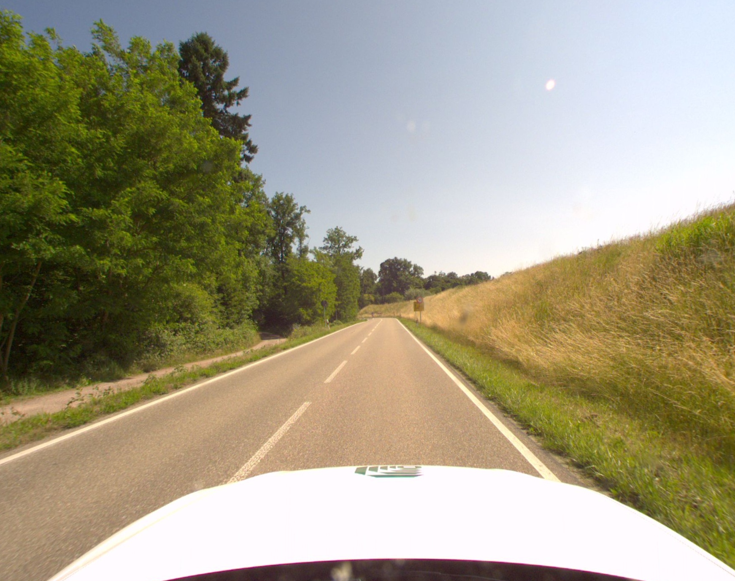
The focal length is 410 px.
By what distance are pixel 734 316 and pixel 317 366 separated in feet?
30.3

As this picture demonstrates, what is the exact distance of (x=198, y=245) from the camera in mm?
17413

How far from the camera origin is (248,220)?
18099 millimetres

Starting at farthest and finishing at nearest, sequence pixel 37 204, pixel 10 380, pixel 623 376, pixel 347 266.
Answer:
pixel 347 266 > pixel 10 380 > pixel 37 204 > pixel 623 376

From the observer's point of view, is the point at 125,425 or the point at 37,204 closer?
the point at 125,425

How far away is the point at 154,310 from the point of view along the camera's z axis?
19871mm

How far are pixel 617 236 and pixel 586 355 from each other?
13257mm

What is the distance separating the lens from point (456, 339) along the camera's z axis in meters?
20.5

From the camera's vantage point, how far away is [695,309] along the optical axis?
25.0 ft

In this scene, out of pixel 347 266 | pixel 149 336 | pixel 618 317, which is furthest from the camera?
pixel 347 266

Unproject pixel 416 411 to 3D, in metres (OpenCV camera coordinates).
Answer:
(0.74, 1.82, 6.11)

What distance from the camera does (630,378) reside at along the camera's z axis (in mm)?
6580

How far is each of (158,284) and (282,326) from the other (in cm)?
4210

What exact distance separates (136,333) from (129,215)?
10.2 metres

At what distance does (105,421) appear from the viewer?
6137 mm

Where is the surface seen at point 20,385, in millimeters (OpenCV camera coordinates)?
(-10152, 2760, 12279)

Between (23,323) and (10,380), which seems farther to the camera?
(23,323)

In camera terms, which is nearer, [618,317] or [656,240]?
[618,317]

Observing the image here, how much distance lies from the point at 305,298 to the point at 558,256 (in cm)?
2974

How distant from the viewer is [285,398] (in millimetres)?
7485

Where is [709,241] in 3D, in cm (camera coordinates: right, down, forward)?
(864, -121, 1006)

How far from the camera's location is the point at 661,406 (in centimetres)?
564

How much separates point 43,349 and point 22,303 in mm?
1714
